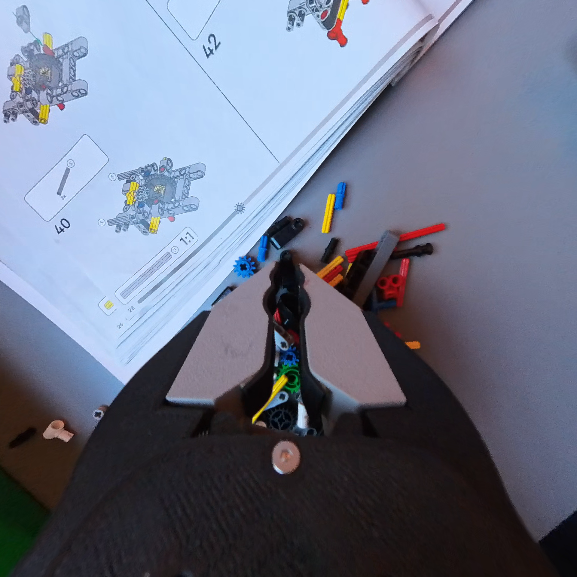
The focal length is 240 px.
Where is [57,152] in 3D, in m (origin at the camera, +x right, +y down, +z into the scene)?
(-0.135, -0.079, 0.141)

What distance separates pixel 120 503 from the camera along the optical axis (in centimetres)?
4.4

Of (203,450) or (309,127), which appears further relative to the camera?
(309,127)

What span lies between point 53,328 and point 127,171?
0.364ft

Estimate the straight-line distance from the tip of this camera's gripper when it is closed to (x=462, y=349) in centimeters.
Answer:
13.1

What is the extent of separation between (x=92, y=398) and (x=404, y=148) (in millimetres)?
258

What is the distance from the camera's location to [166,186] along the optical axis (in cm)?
14.4

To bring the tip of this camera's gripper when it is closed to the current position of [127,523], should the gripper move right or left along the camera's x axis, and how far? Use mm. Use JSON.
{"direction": "left", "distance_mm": 27}

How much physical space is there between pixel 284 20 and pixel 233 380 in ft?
0.518

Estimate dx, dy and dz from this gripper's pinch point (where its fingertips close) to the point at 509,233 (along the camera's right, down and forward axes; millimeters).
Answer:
(142, -20, 3)

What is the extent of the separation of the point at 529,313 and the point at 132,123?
0.273 m

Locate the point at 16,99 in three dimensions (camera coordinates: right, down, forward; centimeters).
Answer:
(-15.4, -10.7, 13.7)

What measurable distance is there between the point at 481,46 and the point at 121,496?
9.83 inches

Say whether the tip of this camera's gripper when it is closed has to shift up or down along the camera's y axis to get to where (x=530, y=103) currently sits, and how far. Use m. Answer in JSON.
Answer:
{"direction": "up", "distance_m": 0.096}

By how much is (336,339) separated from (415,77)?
16.5 centimetres

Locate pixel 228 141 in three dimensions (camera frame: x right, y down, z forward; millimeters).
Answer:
(-33, -81, 134)

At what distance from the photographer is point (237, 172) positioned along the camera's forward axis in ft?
0.453

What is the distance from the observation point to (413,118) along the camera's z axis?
0.478ft

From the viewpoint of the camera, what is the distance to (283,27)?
0.373 feet

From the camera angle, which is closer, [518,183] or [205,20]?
[205,20]

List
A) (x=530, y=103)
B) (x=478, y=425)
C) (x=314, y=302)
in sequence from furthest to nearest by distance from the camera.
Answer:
(x=478, y=425) > (x=530, y=103) > (x=314, y=302)

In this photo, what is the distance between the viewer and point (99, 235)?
0.148 meters

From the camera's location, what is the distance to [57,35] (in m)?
0.130

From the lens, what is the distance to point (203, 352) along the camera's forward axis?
7.8 centimetres

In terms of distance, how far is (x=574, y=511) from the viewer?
0.179 metres

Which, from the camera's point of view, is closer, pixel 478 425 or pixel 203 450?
pixel 203 450

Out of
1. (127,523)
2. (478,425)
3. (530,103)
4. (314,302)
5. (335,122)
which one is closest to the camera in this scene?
(127,523)
